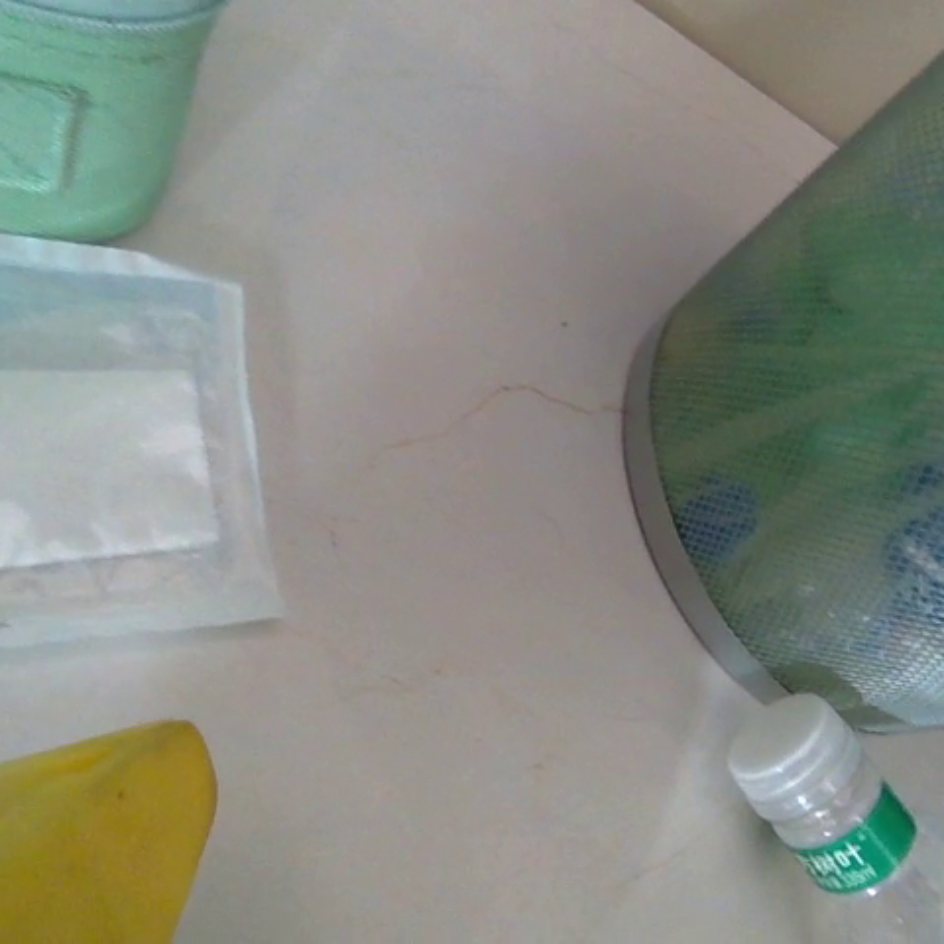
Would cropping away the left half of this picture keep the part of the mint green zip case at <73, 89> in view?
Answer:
no
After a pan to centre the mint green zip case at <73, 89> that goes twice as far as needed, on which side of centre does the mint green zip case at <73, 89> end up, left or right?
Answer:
right
